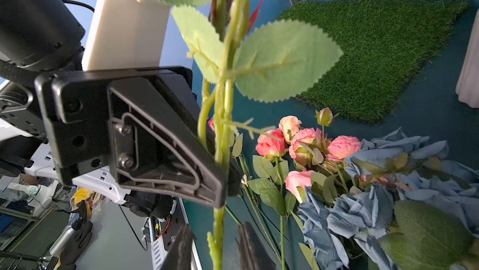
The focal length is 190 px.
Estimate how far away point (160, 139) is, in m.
0.098
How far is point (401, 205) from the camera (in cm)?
18.2
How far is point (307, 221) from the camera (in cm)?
27.2
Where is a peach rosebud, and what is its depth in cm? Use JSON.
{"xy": [289, 124], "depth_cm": 43.2}
